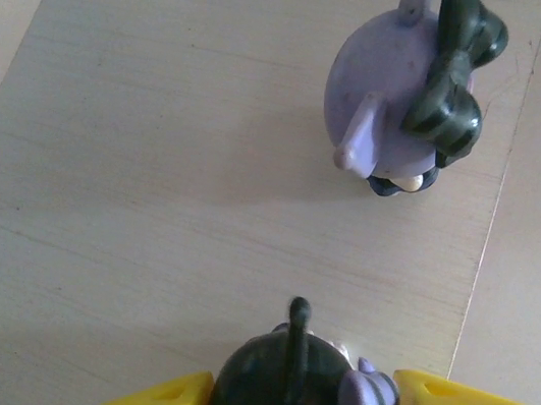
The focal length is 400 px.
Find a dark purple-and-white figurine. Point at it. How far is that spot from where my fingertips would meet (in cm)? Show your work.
Where the fingertips would meet: at (303, 392), depth ≈ 9.4 cm
Dark purple-and-white figurine: at (403, 116), depth ≈ 7.6 cm
Ahead = object depth − fingertip depth = 7.6 − 9.4 = -1.8 cm
Right of the fingertips ≈ 1.9 cm
Down from the fingertips ≈ -5.9 cm
Straight-line distance = √(ahead² + right² + down²) = √((-1.8)² + 1.9² + (-5.9)²) = 6.5 cm
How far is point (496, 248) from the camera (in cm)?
17.8
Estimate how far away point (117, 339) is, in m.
0.134
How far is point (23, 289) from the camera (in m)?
0.146
